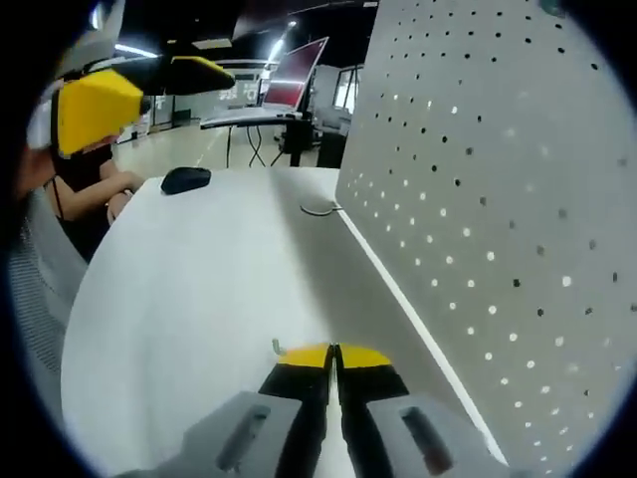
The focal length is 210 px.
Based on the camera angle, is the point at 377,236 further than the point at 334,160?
No

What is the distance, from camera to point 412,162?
0.554ft

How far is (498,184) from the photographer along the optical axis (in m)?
0.10

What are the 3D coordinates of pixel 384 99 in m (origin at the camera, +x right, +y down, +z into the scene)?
(0.058, -0.159, 0.186)

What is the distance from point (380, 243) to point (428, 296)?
0.273 ft

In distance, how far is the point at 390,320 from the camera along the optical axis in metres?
0.18

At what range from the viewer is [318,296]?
191 millimetres

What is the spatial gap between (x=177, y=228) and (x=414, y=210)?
28.0 centimetres

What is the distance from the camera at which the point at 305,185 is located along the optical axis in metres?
0.38

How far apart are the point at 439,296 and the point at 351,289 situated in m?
0.09

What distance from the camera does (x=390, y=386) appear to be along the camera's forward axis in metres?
0.07

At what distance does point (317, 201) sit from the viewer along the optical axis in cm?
33.5

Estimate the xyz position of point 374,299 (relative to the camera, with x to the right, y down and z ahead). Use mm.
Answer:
(42, 53, 199)

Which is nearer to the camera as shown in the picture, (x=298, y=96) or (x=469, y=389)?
(x=469, y=389)

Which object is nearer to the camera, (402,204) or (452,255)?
(452,255)

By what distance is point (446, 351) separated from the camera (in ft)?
0.47

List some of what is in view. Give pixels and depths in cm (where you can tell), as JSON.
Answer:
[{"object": "loose cable", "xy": [318, 213]}, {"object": "small green hook", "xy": [276, 346], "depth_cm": 14.4}, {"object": "white table", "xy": [199, 289], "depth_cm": 16.6}, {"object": "black mouse", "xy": [185, 179], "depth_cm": 29.2}]

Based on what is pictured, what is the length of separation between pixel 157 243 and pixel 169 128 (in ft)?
21.89
